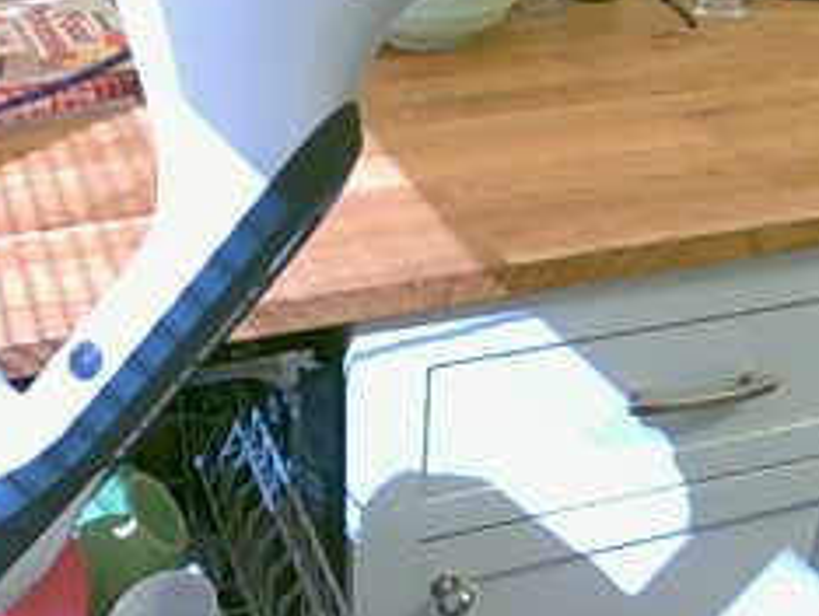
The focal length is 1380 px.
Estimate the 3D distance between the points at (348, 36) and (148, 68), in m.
0.064
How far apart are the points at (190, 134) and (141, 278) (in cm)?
5.0
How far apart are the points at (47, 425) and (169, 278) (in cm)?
6.7
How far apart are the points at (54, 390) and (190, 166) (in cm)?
9.0
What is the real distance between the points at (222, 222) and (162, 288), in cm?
3.0
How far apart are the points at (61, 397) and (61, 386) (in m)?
0.004
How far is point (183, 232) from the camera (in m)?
0.449
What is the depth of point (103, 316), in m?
0.464
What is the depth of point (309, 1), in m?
0.423
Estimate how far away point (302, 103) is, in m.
0.438
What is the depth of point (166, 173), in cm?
44.6
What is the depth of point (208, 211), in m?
0.446
